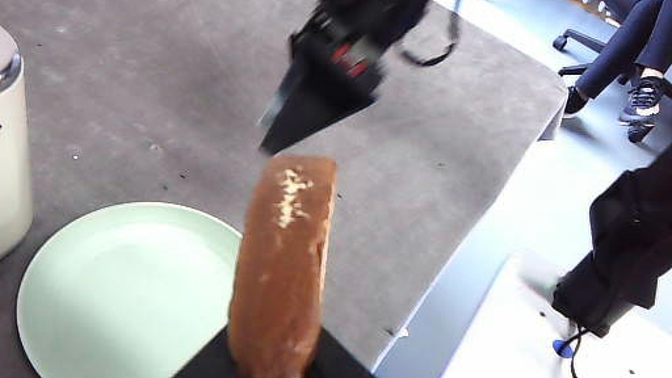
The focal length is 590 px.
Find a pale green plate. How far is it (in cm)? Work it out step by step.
Location: (124, 295)
Edges: (42, 376), (205, 214)
Span in the image = sqrt((205 - 42)**2 + (376 - 214)**2) = 230 px
Physical span ~ 18.8 cm
Distance from the camera = focal length * physical span / span in the image = 590 * 18.8 / 230 = 48.2 cm
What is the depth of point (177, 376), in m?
0.100
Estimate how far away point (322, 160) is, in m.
0.115
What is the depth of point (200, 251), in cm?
52.1
